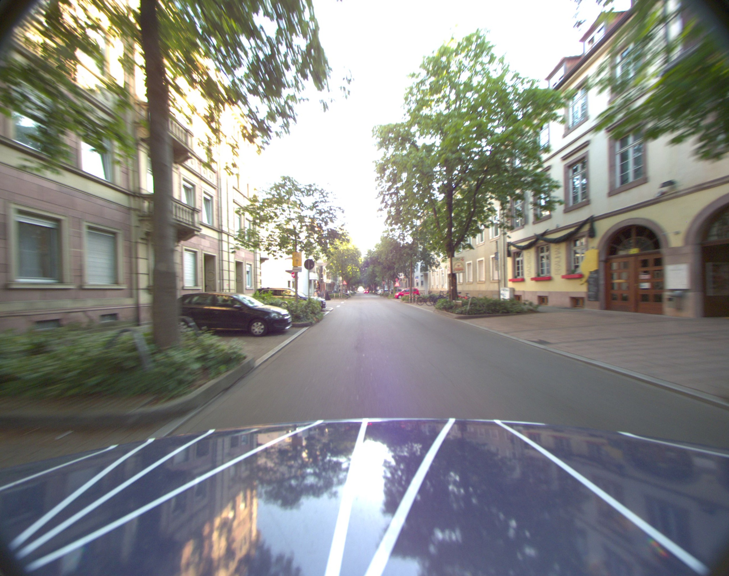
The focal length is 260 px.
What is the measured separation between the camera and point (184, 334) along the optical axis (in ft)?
15.1

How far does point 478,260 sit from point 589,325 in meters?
15.8

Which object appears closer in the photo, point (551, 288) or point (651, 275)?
point (651, 275)

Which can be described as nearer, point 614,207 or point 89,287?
point 89,287

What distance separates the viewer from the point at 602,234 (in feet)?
38.3

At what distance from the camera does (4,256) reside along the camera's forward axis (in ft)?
20.6

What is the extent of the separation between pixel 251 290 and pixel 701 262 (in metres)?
23.6

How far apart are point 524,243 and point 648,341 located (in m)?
12.0

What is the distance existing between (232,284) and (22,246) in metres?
10.2

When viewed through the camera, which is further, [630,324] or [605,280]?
[605,280]

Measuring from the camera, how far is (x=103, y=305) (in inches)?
340

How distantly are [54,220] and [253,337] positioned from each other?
6398 mm

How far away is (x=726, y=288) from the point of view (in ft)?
28.2

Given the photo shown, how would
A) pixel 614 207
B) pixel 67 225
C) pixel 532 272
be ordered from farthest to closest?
1. pixel 532 272
2. pixel 614 207
3. pixel 67 225

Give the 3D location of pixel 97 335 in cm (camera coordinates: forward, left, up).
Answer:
(827, 868, -144)

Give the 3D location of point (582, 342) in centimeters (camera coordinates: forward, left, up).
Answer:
(699, -592, -139)

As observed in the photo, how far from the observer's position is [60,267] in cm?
746

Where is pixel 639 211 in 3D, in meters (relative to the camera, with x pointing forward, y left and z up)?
(10.09, -10.77, 3.13)

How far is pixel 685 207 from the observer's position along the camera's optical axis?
8.68 meters

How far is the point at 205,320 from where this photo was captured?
26.6 feet

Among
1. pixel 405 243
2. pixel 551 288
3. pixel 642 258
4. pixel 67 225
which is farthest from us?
pixel 405 243

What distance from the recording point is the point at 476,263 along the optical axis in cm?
2437

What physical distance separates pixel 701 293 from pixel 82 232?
797 inches
